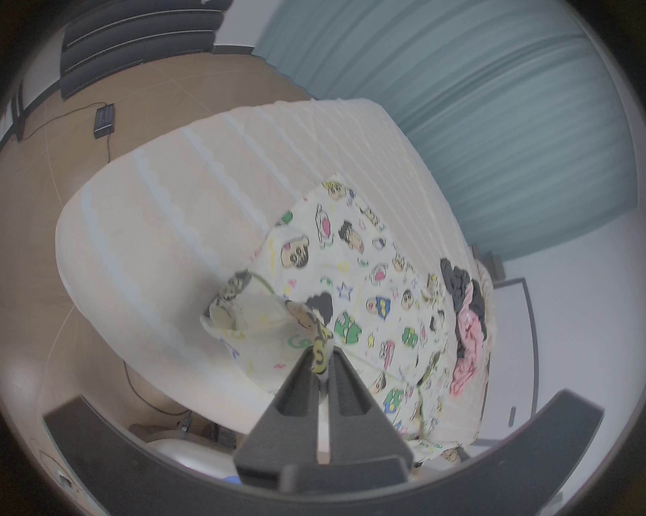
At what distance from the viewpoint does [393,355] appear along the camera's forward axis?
10.51 inches

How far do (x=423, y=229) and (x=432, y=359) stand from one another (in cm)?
39.9

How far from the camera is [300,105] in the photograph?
34.4 cm

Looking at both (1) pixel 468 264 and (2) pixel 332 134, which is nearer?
(2) pixel 332 134

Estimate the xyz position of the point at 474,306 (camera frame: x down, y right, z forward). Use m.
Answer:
(0.219, 0.677, 0.604)

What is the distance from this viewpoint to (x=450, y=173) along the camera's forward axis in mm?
1173

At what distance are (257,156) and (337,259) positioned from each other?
19.7 centimetres

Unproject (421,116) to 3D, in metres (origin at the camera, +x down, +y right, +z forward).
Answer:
(-1.071, 0.751, 0.983)

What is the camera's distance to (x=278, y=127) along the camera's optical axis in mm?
272

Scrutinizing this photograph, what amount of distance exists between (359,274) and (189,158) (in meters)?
0.292

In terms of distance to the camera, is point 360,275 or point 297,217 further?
point 360,275

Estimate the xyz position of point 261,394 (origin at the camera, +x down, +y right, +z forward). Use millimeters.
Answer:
(140, -61, 144)

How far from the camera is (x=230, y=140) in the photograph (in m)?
0.205

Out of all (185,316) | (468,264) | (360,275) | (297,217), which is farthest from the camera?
(468,264)

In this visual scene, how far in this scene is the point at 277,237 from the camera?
20.9 centimetres

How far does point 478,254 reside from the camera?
4.814 feet

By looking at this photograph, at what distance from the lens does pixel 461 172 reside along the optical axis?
1.117 meters

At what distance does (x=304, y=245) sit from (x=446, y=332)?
0.518 metres

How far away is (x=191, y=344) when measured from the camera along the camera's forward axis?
0.123 metres

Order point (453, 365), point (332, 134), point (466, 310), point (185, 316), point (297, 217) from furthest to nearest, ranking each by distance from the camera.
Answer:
point (466, 310), point (453, 365), point (332, 134), point (297, 217), point (185, 316)

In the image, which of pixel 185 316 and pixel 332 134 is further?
pixel 332 134

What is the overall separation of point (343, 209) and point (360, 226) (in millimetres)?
47

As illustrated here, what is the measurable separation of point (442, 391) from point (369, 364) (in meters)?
0.393
